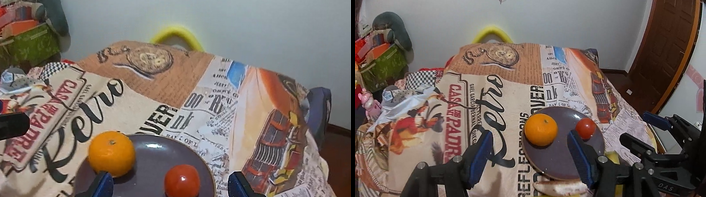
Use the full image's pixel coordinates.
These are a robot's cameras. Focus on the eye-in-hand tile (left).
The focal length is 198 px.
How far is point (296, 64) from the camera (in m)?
1.125
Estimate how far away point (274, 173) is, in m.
0.295
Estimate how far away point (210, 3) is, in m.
1.039
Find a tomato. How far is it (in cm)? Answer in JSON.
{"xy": [182, 182], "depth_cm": 23.6}
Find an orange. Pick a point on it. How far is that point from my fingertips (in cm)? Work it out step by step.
Where the fingertips would meet: pixel (171, 180), depth ≈ 12.9 cm
Orange: pixel (112, 153), depth ≈ 24.9 cm
Forward = object depth - fingertip depth = 24.9 - 12.9 = 12.0 cm
Right of the fingertips ≈ -7.6 cm
Down from the fingertips ≈ 0.0 cm
Straight-line distance = sqrt(forward^2 + right^2 + down^2) = sqrt(12.0^2 + (-7.6)^2 + 0.0^2) = 14.2 cm
